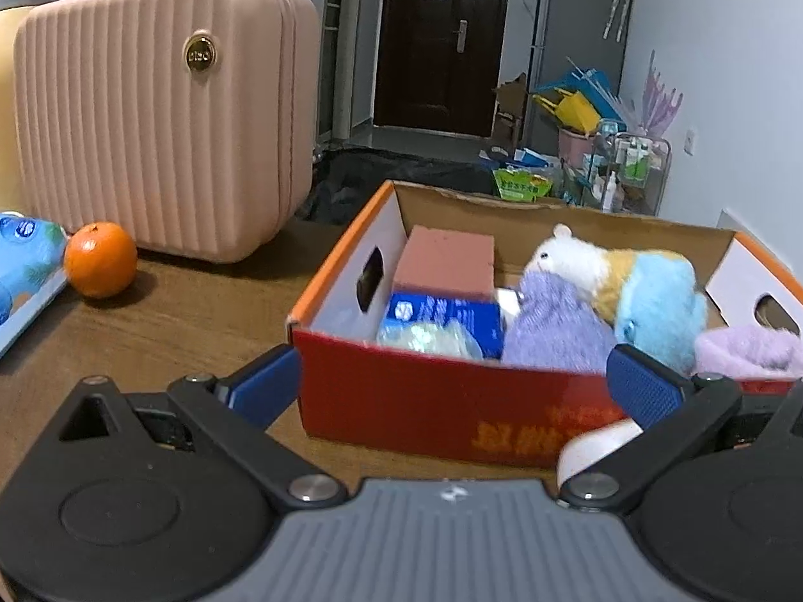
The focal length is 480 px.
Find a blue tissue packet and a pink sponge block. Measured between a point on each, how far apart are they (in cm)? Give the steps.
Blue tissue packet: at (406, 307), depth ≈ 30.6 cm
Pink sponge block: at (442, 263), depth ≈ 35.5 cm
Gap across the image ≈ 3.3 cm
Depth gap = 35.5 - 30.6 = 4.9 cm
Straight-line distance = sqrt(gap across the image^2 + depth gap^2) = sqrt(3.3^2 + 4.9^2) = 5.9 cm
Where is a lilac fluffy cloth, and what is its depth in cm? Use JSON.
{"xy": [751, 350], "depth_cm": 25.3}
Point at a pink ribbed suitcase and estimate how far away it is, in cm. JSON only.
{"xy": [164, 93], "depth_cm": 30.1}
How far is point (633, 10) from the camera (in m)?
2.474
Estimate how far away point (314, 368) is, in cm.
20.2
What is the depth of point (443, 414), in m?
0.207
